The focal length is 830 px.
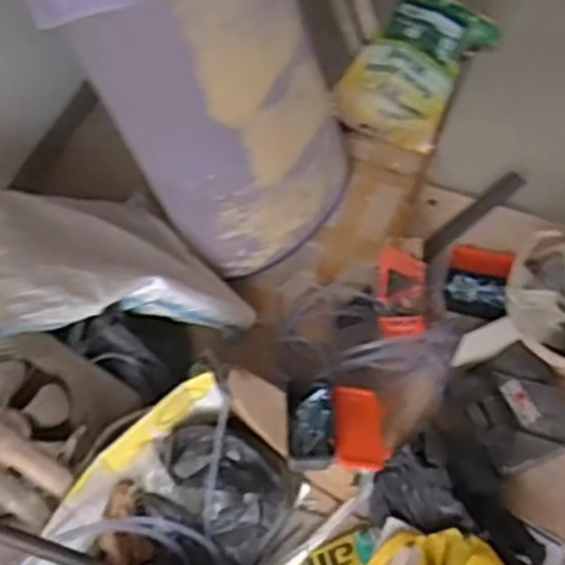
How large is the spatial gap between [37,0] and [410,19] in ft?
3.087

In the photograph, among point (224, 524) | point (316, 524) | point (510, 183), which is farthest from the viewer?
point (510, 183)

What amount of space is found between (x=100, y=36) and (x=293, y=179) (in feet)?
1.419

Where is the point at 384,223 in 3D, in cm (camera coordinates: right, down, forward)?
(21.2, -12.3, 171.6)

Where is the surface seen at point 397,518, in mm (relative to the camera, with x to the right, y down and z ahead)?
(190, 390, 1379)

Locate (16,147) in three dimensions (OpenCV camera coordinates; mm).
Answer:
(-512, -261, 1644)

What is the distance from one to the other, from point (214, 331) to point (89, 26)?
594 millimetres

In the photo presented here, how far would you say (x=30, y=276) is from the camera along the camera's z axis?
131.8 cm

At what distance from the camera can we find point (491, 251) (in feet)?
5.493

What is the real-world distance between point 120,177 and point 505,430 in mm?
1058

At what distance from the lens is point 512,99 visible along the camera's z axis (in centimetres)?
191.3

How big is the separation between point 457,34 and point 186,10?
0.777 m

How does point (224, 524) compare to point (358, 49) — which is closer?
point (224, 524)

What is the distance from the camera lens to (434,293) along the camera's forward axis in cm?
159.0

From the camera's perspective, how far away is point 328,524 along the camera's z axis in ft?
4.691

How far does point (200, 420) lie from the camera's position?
1360mm

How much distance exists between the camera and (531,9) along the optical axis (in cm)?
189.3

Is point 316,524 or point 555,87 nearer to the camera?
point 316,524

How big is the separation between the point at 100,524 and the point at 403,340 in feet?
1.996

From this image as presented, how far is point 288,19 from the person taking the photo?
4.611 feet

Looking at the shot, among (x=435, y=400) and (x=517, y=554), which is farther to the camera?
(x=435, y=400)

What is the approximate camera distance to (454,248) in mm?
1721

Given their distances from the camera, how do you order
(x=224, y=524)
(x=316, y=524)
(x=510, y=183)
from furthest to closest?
1. (x=510, y=183)
2. (x=316, y=524)
3. (x=224, y=524)
